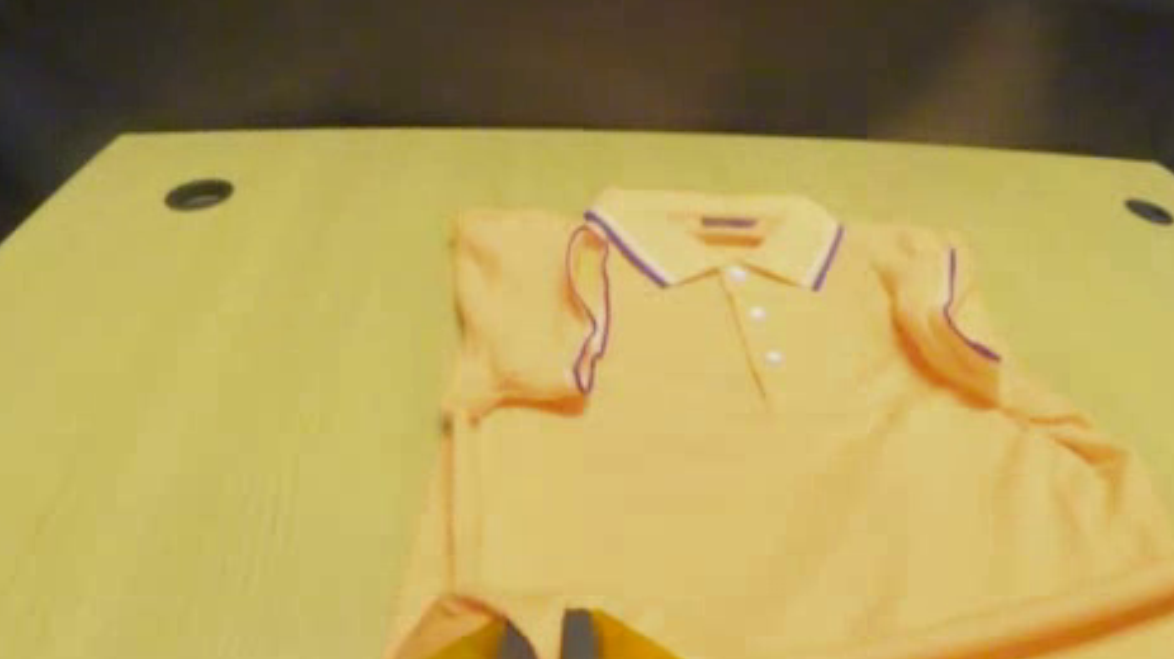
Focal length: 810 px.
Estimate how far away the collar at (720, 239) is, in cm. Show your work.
Actual span ≈ 16.7 cm
Opposite edges: (606, 235), (839, 245)
Span in pixels = √((839 - 606)² + (245 - 235)²) = 233 px
Depth = focal length · actual span / span in pixels = 810 · 16.7 / 233 = 58.1 cm
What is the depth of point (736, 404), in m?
0.408
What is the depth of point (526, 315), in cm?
46.6
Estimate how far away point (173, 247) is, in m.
0.560
